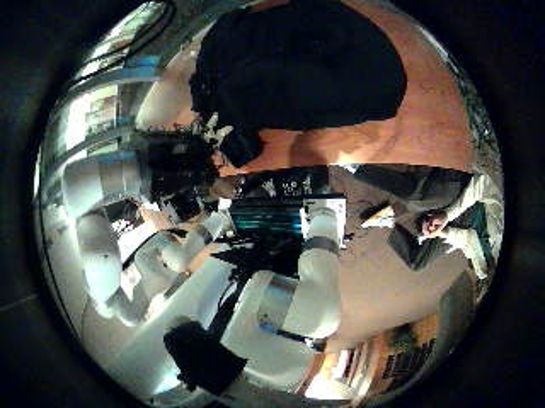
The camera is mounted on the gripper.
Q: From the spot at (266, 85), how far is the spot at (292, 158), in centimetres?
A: ~19.5 centimeters.
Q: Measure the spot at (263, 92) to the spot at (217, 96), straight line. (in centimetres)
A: ~15.5 centimeters.
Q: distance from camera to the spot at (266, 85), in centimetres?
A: ~24.3 centimeters.
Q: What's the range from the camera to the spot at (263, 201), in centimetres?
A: ~47.5 centimeters.
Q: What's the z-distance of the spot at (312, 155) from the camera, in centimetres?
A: ~28.6 centimeters.
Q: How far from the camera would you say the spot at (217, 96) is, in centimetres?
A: ~30.0 centimeters.
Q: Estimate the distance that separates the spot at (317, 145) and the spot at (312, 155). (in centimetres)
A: ~2.7 centimeters.
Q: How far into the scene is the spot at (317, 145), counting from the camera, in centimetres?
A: ~27.1 centimeters.
